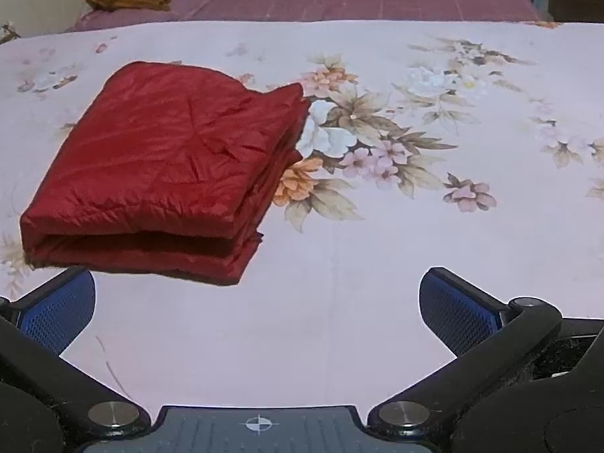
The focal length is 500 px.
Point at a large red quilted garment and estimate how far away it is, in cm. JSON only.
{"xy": [165, 179], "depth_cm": 38.7}
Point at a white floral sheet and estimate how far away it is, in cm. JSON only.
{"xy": [581, 167], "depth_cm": 44.1}
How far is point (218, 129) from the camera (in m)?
0.44
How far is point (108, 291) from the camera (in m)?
0.38
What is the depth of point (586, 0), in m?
2.58
